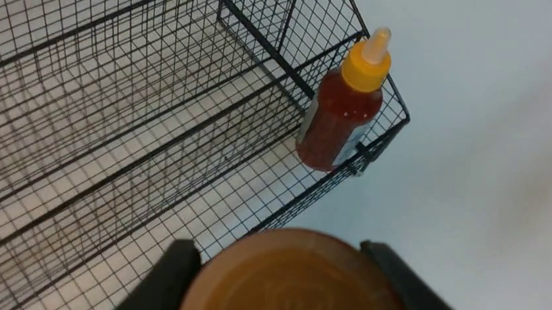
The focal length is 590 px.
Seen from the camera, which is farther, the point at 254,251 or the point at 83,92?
the point at 83,92

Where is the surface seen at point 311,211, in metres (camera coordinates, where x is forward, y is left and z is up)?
(0.567, -0.034, -0.054)

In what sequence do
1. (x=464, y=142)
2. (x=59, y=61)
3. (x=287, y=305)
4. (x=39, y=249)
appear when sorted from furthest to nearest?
(x=464, y=142) → (x=59, y=61) → (x=39, y=249) → (x=287, y=305)

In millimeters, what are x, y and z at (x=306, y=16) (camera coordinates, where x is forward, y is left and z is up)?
(693, -36, 163)

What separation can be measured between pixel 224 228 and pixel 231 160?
70 millimetres

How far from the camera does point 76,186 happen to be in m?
0.523

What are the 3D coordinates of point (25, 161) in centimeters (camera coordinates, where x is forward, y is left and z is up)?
(52.3, 22.0, -0.6)

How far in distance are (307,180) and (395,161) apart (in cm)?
10.1

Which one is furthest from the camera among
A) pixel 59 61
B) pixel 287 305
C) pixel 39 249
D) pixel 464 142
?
pixel 464 142

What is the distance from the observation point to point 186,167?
1.824ft

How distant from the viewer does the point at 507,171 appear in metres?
0.643

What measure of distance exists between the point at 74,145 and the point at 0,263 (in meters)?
0.120

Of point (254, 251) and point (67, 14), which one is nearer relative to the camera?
point (254, 251)

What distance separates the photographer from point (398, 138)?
24.89 inches

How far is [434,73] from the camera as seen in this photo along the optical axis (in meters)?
0.690

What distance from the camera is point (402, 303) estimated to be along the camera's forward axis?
0.293 feet

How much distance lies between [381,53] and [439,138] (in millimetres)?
258

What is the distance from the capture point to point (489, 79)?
0.705 metres

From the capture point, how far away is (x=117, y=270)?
1.638 ft

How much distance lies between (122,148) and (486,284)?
0.365 m

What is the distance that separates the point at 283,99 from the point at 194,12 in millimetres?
145

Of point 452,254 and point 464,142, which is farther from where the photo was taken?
point 464,142

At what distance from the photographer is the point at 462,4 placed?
75.9 cm
